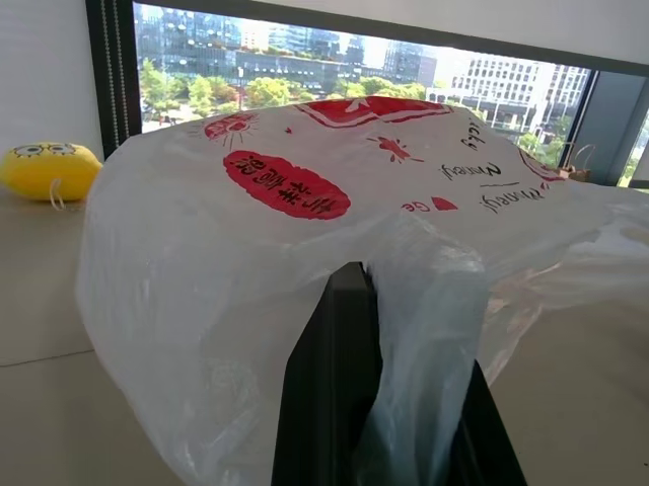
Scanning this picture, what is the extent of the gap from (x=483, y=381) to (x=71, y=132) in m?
0.628

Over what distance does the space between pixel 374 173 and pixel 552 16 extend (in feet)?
3.285

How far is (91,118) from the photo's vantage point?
0.549 meters

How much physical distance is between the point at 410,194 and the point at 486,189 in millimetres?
42

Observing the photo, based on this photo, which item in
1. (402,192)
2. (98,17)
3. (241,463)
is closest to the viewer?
(241,463)

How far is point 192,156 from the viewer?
0.576 ft

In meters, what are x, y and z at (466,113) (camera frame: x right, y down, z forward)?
(0.079, -0.075, 0.226)

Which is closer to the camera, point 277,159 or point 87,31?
point 277,159

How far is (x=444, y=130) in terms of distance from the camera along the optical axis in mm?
208

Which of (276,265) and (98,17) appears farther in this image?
(98,17)

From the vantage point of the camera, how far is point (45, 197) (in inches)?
14.32

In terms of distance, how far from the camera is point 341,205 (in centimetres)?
14.3

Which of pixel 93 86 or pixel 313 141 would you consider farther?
pixel 93 86

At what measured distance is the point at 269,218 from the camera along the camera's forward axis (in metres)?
0.135

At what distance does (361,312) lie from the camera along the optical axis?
7.2 cm

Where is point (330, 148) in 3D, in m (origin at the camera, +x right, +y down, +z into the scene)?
(0.002, -0.043, 0.178)

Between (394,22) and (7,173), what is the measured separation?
72.3cm

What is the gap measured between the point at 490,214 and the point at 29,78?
0.584m

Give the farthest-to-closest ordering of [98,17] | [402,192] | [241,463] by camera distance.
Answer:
[98,17] → [402,192] → [241,463]

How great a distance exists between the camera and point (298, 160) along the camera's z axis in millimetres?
169

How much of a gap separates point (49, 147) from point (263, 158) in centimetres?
31.0

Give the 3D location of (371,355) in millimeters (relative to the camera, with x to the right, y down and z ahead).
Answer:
(7, 18, 66)

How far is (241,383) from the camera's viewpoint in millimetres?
97
